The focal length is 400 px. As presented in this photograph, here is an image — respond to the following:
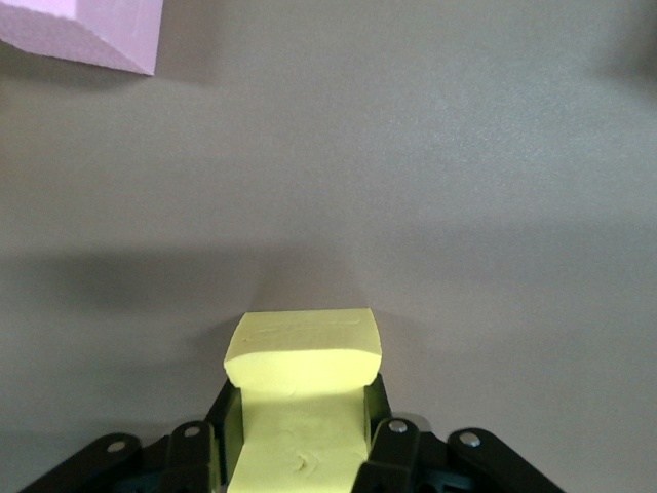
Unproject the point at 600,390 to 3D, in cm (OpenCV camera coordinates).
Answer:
(14.0, 7.4, 20.4)

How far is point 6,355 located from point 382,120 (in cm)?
22.4

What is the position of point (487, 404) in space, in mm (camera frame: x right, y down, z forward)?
(81, 81, 205)

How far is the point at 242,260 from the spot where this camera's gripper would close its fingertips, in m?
0.071

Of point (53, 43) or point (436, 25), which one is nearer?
point (53, 43)

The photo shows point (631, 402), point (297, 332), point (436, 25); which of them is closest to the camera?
point (297, 332)

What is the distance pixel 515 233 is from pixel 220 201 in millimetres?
146

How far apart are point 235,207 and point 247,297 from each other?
0.146ft

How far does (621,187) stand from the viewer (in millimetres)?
192

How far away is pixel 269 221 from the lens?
19.4 cm

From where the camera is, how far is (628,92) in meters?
0.187

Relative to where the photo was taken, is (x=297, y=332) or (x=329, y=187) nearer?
(x=297, y=332)

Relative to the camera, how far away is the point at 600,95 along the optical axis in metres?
0.187

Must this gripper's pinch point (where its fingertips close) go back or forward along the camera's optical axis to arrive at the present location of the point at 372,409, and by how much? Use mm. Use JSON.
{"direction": "back", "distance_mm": 34}

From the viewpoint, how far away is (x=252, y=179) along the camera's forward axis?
0.192 m

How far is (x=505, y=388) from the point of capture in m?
0.204

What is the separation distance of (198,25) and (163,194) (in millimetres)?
81

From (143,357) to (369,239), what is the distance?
0.130 m

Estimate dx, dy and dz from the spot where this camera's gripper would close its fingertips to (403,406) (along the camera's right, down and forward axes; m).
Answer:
(0.049, 0.022, 0.041)

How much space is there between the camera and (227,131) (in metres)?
0.189

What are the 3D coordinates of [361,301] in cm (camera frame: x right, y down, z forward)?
(1.5, 2.7, 19.9)

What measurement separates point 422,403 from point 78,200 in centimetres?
20.0

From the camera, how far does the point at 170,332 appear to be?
0.200 meters

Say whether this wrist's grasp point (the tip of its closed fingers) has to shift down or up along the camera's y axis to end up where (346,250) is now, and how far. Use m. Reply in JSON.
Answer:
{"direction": "up", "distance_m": 0.059}

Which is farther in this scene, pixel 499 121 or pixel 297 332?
pixel 499 121

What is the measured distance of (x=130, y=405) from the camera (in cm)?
20.5

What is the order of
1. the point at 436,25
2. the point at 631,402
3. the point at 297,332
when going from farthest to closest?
the point at 631,402 > the point at 436,25 > the point at 297,332
